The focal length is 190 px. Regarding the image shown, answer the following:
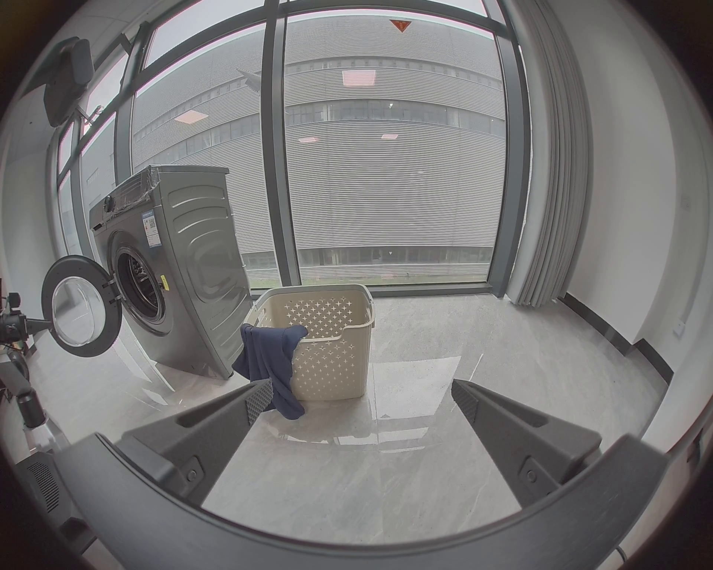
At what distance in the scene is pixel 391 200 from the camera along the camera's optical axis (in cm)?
113.8

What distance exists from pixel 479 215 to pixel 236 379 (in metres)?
1.71

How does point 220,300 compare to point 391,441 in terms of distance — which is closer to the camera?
point 391,441

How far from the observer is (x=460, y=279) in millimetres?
1377

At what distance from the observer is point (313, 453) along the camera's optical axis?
462 millimetres

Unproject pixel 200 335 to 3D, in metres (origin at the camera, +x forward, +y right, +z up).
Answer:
(0.566, -0.565, -0.187)

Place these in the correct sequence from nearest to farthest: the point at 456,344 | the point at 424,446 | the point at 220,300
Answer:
1. the point at 424,446
2. the point at 220,300
3. the point at 456,344

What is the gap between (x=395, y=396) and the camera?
647 millimetres

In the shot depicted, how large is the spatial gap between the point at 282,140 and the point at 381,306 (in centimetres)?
118.7

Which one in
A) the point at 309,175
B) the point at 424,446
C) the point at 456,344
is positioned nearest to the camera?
the point at 424,446

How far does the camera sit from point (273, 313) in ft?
2.29

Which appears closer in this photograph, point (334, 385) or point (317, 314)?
point (334, 385)

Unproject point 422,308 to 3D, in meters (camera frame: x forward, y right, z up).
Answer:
(1.181, 0.415, -0.158)

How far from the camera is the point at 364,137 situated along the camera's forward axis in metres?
0.97

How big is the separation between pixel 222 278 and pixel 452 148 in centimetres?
144.5

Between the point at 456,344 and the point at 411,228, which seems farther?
the point at 411,228

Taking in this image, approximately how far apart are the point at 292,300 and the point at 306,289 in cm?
7.3

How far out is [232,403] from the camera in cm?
6.3

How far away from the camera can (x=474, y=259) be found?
1.30m

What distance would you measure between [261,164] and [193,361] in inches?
44.17

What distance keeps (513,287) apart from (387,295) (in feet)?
3.01

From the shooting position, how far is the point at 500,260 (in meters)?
1.19

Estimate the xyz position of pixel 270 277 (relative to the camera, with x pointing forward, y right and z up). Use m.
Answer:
(1.329, -0.630, 0.043)
